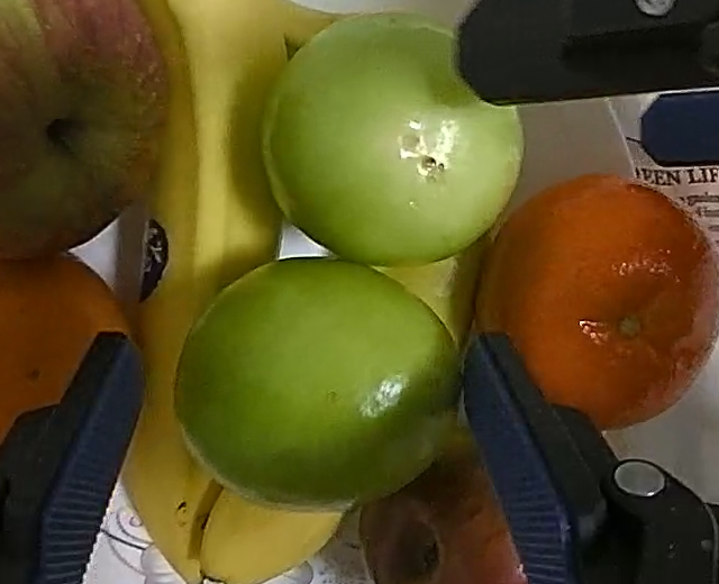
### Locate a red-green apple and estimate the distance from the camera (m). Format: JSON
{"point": [19, 107], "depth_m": 0.105}

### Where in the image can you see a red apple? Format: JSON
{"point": [452, 581]}

